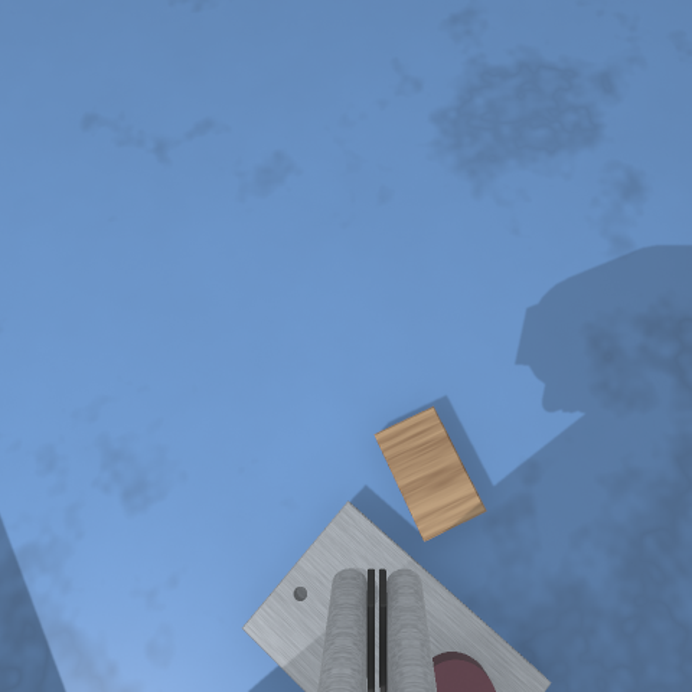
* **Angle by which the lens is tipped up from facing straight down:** 17 deg
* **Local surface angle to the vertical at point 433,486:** 90 deg
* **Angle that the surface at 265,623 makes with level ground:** 0 deg
